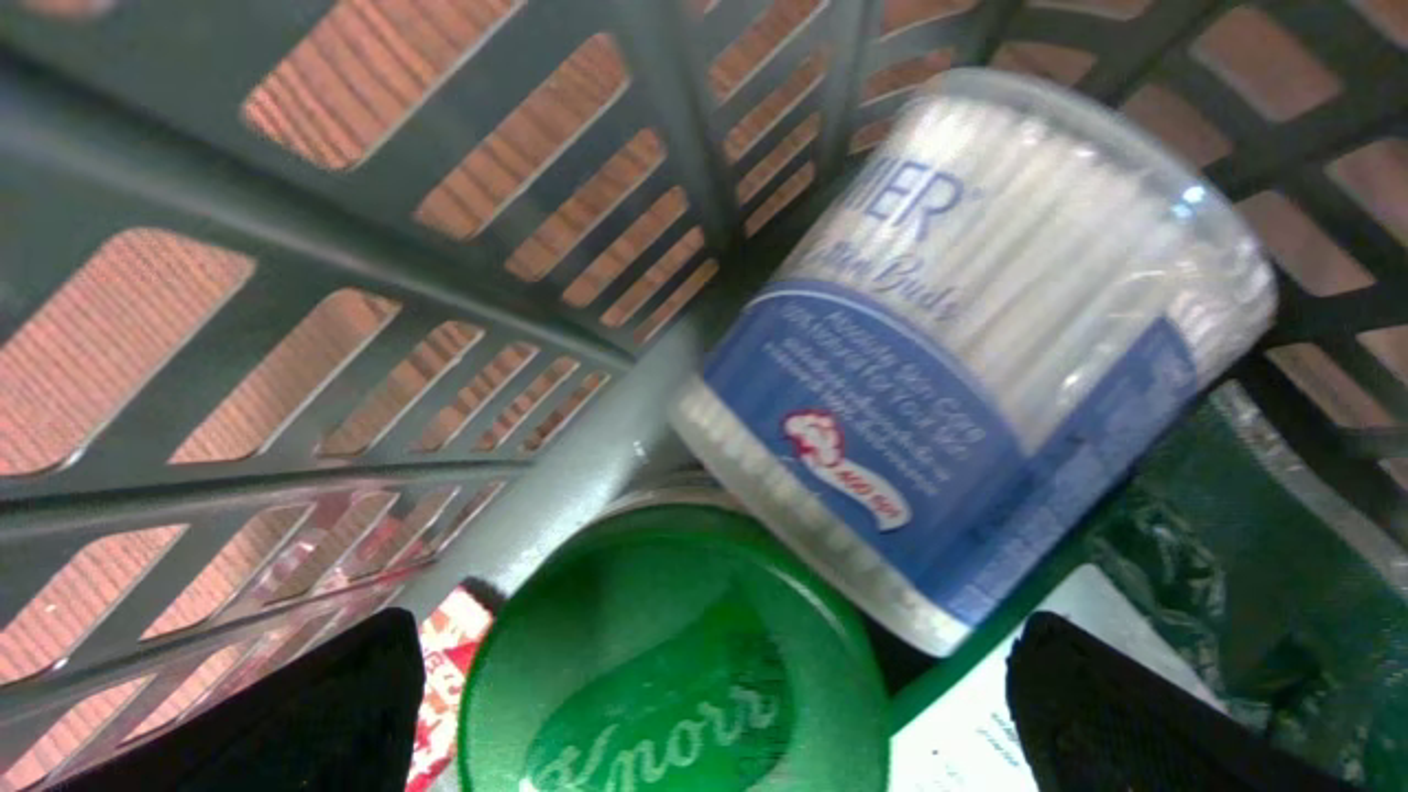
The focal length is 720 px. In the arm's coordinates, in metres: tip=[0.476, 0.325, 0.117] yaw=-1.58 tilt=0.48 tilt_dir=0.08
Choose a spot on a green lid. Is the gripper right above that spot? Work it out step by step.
Green lid: pixel (676, 674)
Going straight down, the gripper lands at: (705, 629)
Gap right in the picture ≈ -0.004 m
Gap up in the picture ≈ -0.007 m
Picture right, in the arm's axes = (cos(yaw), sin(yaw)) = (cos(-1.58), sin(-1.58)) = (-0.009, -1.000)
Picture up, in the arm's axes = (-sin(yaw), cos(yaw)) = (1.000, -0.009)
Move = gap right · picture right + gap up · picture up = -0.004 · (-0.009, -1.000) + (-0.007) · (1.000, -0.009) = (-0.007, 0.004) m
New position = tip + move = (0.476, 0.325) + (-0.007, 0.004) = (0.469, 0.329) m
Length of the move = √((-0.007)² + 0.004²) = 0.008 m
Lined up (within 0.02 m)? 0.008 < 0.02, so yes
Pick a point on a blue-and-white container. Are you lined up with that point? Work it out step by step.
Blue-and-white container: pixel (995, 320)
Going straight down, the gripper lands at: (705, 629)
Gap right in the picture ≈ 0.045 m
Gap up in the picture ≈ 0.046 m
Picture right, in the arm's axes = (cos(yaw), sin(yaw)) = (cos(-1.58), sin(-1.58)) = (-0.009, -1.000)
Picture up, in the arm's axes = (-sin(yaw), cos(yaw)) = (1.000, -0.009)
Move = gap right · picture right + gap up · picture up = 0.045 · (-0.009, -1.000) + 0.046 · (1.000, -0.009) = (0.046, -0.045) m
New position = tip + move = (0.476, 0.325) + (0.046, -0.045) = (0.522, 0.280) m
Length of the move = √(0.046² + (-0.045)²) = 0.064 m
Lined up (within 0.02 m)? 0.064 ≥ 0.02, so no
